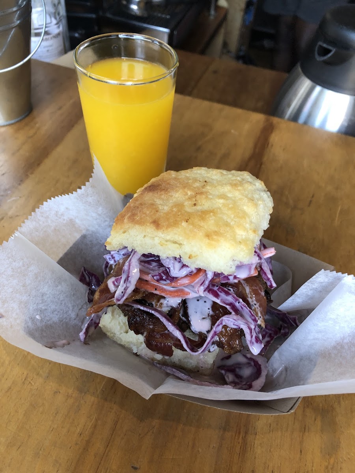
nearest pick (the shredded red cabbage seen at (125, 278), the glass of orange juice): the shredded red cabbage
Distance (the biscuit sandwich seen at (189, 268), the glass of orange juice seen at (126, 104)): 12.3cm
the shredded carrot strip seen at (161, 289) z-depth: 26.1cm
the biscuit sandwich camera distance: 25.8cm
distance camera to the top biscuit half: 24.7cm
